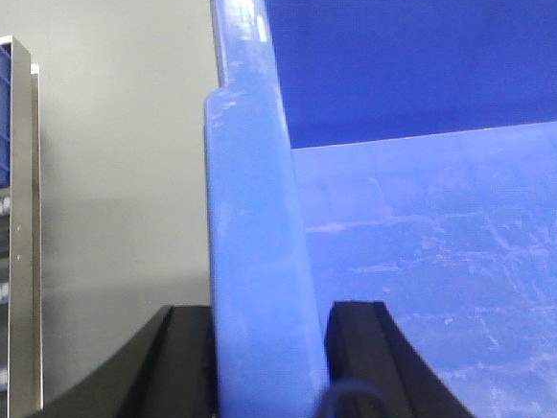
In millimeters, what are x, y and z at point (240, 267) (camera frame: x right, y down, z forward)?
(-8, 12, 102)

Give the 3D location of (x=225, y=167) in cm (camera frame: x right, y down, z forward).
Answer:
(-1.3, -1.0, 11.4)

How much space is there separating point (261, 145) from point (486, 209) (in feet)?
0.764

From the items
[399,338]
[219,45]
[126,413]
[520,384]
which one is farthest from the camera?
[520,384]

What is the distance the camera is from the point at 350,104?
28.4 centimetres

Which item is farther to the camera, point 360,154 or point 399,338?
point 360,154

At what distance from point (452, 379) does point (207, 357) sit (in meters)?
0.216

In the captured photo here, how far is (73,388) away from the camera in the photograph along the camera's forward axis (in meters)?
0.080

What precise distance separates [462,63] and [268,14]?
0.119 meters

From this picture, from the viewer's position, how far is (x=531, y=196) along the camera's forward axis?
310 mm

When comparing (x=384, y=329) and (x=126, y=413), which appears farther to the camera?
(x=384, y=329)

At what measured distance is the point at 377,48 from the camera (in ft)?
0.811

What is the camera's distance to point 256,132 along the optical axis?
116mm

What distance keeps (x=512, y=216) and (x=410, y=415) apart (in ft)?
0.855

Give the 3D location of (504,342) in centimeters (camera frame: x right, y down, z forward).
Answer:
(12.8, 7.6, 27.8)

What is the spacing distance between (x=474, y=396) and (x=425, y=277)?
2.66 inches

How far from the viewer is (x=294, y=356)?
92mm

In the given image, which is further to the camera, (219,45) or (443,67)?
(443,67)

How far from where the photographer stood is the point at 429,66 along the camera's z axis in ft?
0.878

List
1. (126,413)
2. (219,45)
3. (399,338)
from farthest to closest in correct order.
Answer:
(219,45) → (399,338) → (126,413)

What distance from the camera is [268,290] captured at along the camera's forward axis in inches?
3.89

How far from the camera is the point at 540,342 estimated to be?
0.914 feet

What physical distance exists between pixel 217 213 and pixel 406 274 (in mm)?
205
